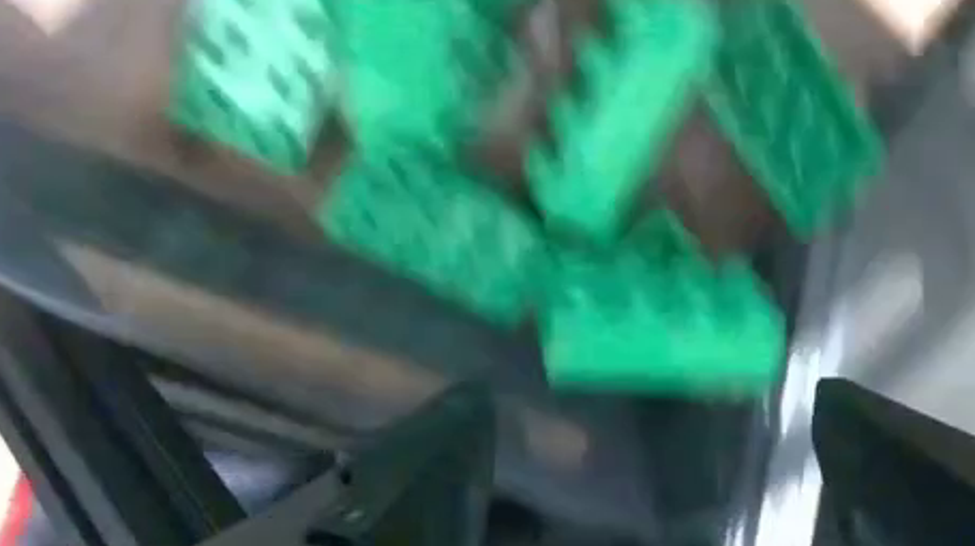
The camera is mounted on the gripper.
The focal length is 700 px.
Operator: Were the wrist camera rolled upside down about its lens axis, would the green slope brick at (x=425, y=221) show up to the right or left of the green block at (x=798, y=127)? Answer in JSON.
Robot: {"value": "right"}
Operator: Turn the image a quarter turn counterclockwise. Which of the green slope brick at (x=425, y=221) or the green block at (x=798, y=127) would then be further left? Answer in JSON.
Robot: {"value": "the green block"}
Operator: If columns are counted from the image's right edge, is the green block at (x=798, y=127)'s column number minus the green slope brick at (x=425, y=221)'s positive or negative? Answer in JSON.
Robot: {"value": "negative"}
